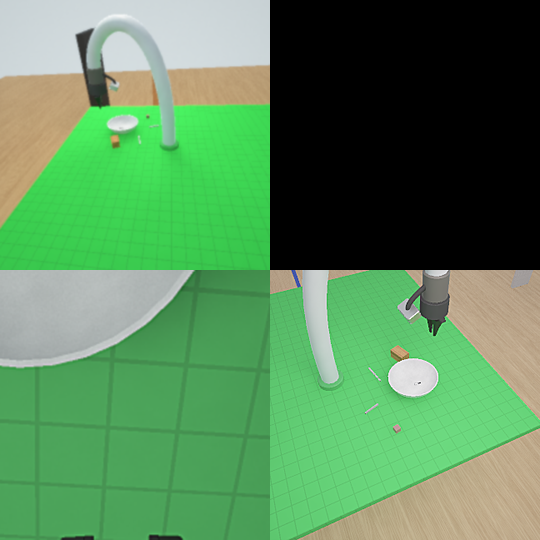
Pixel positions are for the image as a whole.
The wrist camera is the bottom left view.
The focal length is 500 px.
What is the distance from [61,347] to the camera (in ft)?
0.719

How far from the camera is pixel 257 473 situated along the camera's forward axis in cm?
29.5

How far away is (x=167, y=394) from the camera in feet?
0.899

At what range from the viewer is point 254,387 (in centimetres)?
27.4

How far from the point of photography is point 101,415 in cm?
27.8

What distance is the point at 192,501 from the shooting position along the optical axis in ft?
0.988

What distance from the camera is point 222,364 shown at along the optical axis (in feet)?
0.880

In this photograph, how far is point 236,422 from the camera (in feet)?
0.924
